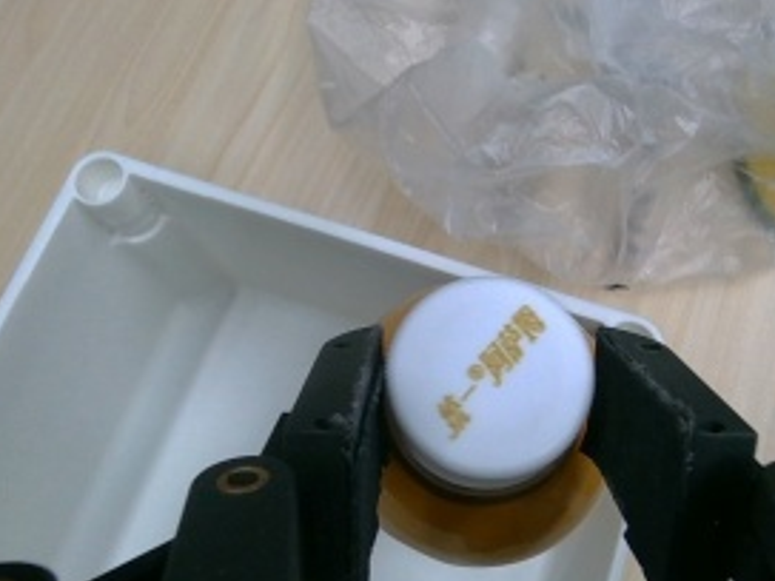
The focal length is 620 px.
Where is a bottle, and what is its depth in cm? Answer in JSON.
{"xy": [491, 502], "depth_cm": 9.8}
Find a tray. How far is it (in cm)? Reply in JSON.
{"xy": [186, 289], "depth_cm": 25.7}
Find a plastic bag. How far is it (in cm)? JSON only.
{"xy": [648, 138], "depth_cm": 22.3}
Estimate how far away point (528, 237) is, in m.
0.234
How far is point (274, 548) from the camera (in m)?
0.058
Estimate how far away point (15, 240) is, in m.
0.282
